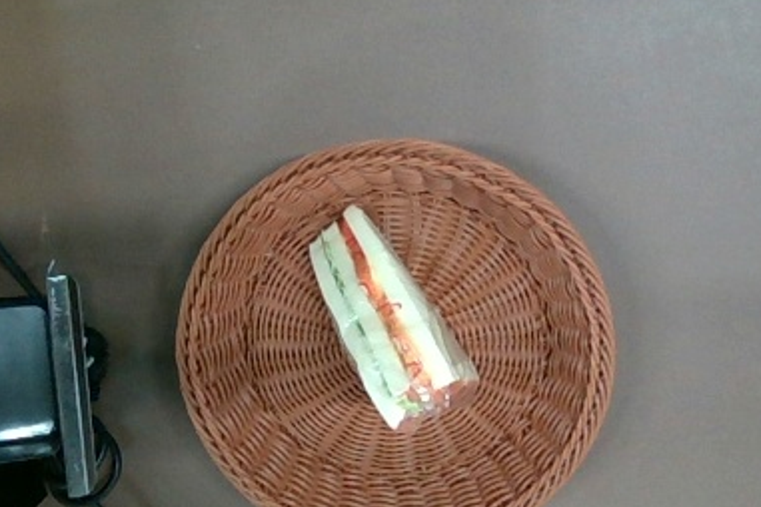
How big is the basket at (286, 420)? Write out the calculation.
Actual span ≈ 28.9 cm
Edge pixels: (245, 196), (547, 498)
Apparent span = √((547 - 245)² + (498 - 196)²) = 427 px
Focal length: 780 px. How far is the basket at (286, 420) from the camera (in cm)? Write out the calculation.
Distance from the camera = focal length × actual span / apparent span = 780 × 28.9 / 427 = 52.8 cm
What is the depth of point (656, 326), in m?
0.561
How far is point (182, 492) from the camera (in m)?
0.605
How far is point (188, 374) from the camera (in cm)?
52.2
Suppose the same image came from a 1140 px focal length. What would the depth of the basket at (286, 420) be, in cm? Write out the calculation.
Distance from the camera = focal length × actual span / apparent span = 1140 × 28.9 / 427 = 77.2 cm
